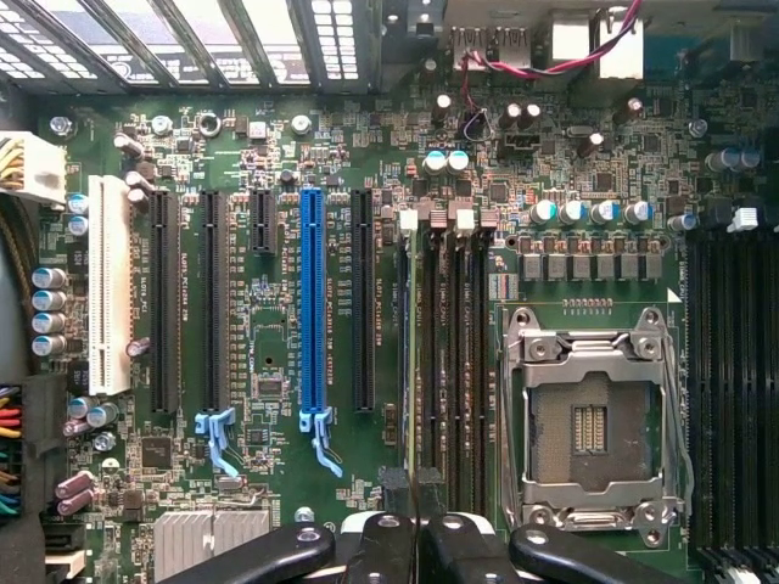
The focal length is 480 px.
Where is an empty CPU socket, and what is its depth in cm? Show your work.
Position in the image: (589, 420)
Endpoints: (586, 330), (595, 530)
Size in pixels = sqrt((595 - 586)^2 + (530 - 330)^2) = 200 px
Real size: about 8.4 cm
Distance = focal length * real size / size in pixels = 480 * 8.4 / 200 = 20.2 cm
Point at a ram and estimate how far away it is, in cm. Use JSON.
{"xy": [412, 353], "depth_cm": 19.6}
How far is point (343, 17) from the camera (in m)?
0.148
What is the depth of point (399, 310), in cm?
20.3
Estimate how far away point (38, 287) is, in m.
0.193
